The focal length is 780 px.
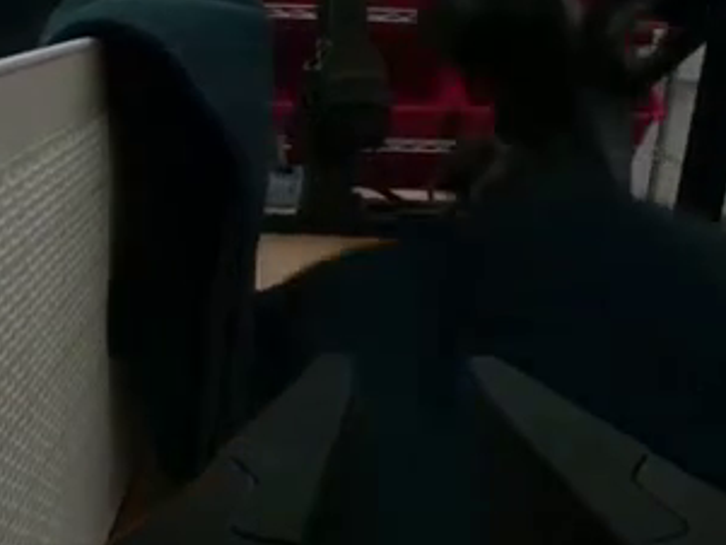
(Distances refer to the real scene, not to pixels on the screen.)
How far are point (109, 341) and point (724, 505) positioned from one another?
0.887 ft

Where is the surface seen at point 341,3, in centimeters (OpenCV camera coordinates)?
(-2.0, -23.8, 68.6)

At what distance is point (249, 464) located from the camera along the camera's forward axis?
0.073 metres

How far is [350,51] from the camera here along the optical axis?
2.275 ft

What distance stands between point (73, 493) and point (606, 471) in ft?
0.828

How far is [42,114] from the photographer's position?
202 mm

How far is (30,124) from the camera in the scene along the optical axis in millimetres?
196

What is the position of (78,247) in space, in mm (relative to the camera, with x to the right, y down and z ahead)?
(-90, -8, 245)

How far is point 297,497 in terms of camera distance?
66 mm

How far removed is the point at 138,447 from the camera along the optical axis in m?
0.369

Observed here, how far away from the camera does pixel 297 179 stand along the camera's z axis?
0.864m

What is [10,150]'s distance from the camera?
0.187 meters

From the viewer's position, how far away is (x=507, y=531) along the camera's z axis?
0.294ft

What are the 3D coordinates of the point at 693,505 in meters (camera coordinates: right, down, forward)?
(0.028, 0.020, 0.066)
